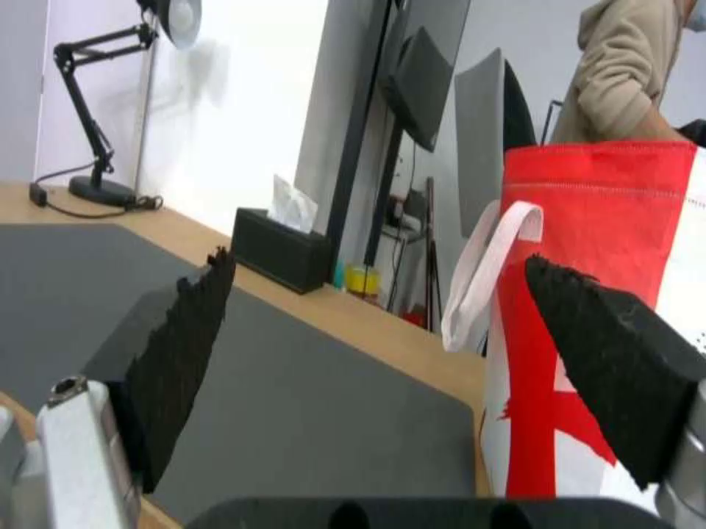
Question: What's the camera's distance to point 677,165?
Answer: Maybe 21.5cm.

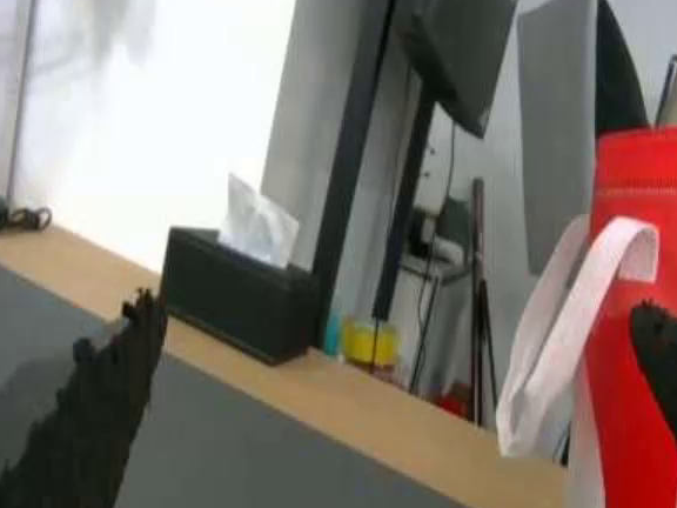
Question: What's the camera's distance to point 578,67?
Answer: Maybe 161.0cm.

